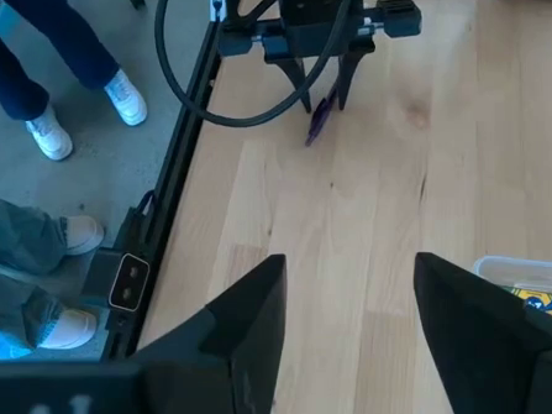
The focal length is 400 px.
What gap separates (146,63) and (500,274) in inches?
56.88

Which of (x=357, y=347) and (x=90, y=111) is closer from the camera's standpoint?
(x=357, y=347)

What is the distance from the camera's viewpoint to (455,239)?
0.36 meters

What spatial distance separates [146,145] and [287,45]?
1.11 m

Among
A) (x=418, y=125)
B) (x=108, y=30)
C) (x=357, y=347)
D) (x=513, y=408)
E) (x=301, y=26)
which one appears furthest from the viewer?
(x=108, y=30)

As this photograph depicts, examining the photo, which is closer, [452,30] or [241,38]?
[241,38]

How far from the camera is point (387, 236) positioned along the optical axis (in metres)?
0.37

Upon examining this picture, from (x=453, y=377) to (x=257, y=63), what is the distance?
0.43 meters

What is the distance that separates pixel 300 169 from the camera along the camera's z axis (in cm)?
40.7

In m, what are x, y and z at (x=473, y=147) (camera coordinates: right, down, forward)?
(0.203, -0.061, 0.391)

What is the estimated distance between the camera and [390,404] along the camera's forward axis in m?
0.32

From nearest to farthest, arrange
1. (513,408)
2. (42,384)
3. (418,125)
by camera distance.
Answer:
(42,384) < (513,408) < (418,125)

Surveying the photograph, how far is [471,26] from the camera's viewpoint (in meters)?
0.44

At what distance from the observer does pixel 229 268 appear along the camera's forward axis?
38.1 cm

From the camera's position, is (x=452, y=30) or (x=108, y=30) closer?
(x=452, y=30)

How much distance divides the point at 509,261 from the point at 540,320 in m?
0.33

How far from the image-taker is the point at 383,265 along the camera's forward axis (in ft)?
1.19

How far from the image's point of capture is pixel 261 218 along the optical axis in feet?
1.29

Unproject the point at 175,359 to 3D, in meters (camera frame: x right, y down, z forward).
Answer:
(-0.014, 0.021, 0.057)

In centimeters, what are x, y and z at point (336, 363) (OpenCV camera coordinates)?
(5.2, 13.4, 33.9)

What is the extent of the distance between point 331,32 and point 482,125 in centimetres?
20.4

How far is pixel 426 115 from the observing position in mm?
411

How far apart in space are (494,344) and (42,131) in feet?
4.74
